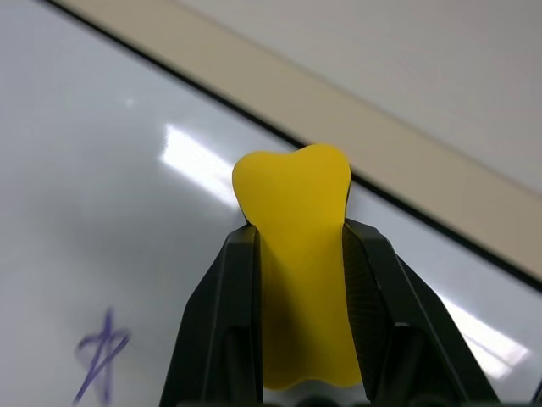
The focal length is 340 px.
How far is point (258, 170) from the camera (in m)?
0.101
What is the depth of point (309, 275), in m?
0.093
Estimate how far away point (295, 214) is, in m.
0.097
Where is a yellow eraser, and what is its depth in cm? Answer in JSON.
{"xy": [295, 246], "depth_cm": 9.5}
